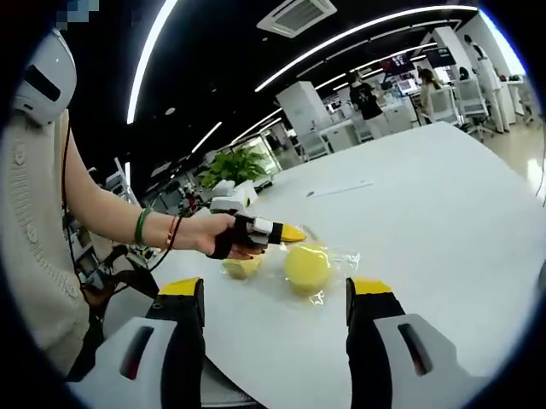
Q: Does the point at <171, 227> sit beyond the 7 inches mark from the camera?
A: Yes.
Q: Does the point at <263, 271> sit beyond the 20 inches mark from the camera?
A: No.
Q: Does the point at <293, 187> sit beyond the 24 inches mark from the camera?
A: Yes.
Q: Does the point at <227, 209> sit beyond the 20 inches mark from the camera?
A: No.
Q: Does the point at <302, 66> sit beyond the 300 inches mark from the camera?
A: No.
Q: Does the point at <149, 262> sit beyond the 80 inches mark from the camera?
A: No.
Q: So how far away from us is the point at <259, 197> in this picture? Measure in inches.
A: About 41.6 inches from the camera.
Q: How far is it from the point at <227, 209> over to the point at <259, 197>? Measure in inches.
A: Roughly 29.2 inches.
